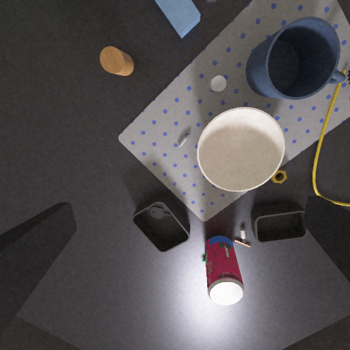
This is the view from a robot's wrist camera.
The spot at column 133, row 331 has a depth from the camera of 24.0 inches.
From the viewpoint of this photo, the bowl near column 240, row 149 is 14.9 inches away.
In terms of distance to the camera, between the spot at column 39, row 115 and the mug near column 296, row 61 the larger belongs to the spot at column 39, row 115.
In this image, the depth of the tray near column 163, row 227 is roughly 18.1 inches.
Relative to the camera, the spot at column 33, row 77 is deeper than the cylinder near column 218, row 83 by 2.3 inches.
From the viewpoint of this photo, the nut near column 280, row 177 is 15.3 inches away.
